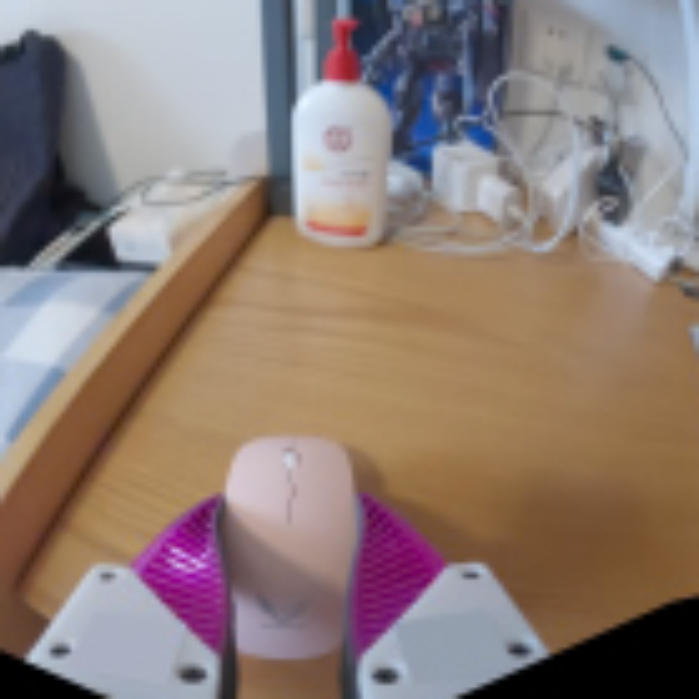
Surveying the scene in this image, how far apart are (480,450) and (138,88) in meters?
0.745

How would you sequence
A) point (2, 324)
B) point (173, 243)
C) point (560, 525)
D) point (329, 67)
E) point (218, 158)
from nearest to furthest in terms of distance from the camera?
point (560, 525) < point (329, 67) < point (2, 324) < point (173, 243) < point (218, 158)

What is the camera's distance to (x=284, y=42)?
1.088 feet

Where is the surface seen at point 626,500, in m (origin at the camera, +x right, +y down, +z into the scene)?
(0.189, 0.100, 0.236)

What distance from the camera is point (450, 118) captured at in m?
0.472

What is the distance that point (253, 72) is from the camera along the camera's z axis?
0.558 meters

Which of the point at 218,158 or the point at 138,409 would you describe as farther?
the point at 218,158

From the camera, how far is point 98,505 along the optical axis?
218 millimetres

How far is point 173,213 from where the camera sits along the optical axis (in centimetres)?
54.1

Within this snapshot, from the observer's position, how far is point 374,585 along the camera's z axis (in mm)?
97

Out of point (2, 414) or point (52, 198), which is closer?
point (2, 414)

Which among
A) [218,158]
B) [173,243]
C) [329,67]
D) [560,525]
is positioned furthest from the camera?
[218,158]

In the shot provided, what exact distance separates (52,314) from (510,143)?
595 millimetres

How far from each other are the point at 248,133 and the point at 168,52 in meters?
0.202

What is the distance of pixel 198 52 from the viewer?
0.541 m

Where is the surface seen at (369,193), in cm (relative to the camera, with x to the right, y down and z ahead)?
(2.1, -13.7, 37.3)

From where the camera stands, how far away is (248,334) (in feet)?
1.066

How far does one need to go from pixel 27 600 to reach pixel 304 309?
0.291 meters

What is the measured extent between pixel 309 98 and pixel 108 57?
0.527 meters

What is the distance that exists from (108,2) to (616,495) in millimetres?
912

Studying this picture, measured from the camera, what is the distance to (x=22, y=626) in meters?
0.170

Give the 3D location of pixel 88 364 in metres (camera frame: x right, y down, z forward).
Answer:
(-0.167, 0.011, 0.249)

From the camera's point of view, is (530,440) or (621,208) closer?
(530,440)
